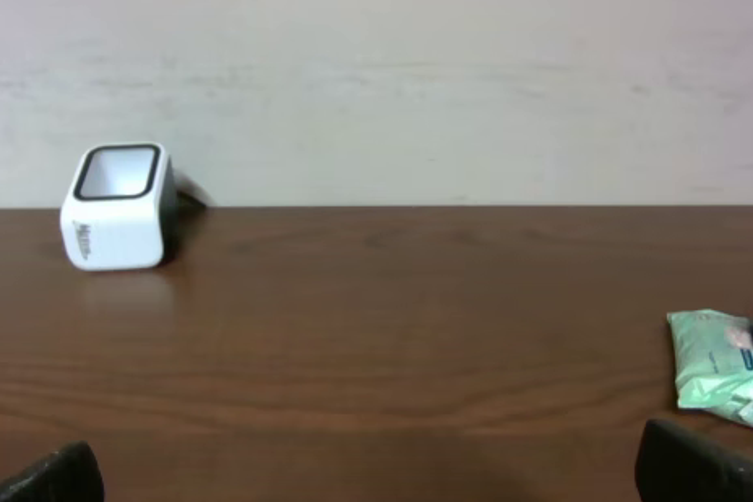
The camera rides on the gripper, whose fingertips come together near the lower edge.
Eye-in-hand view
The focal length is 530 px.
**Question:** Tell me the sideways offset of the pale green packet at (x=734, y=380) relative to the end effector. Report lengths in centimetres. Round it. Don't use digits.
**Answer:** Right twenty-three centimetres.

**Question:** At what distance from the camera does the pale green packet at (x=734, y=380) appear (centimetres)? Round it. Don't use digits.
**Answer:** Thirty-one centimetres.

